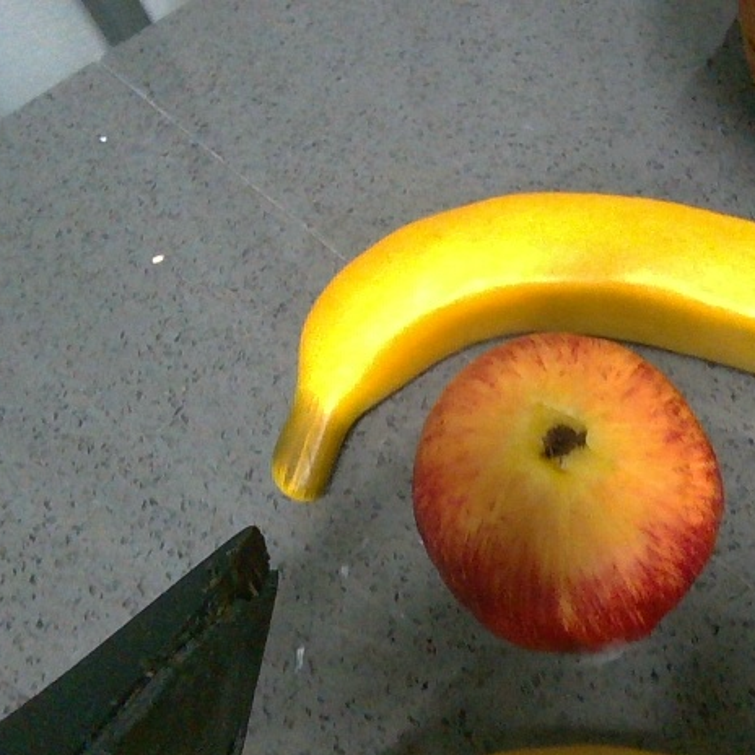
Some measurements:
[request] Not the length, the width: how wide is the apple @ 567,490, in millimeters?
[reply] 62 mm
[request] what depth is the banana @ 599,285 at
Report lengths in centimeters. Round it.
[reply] 18 cm
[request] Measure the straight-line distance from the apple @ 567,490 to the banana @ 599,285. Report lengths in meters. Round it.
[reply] 0.07 m
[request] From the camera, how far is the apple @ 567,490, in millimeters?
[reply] 124 mm
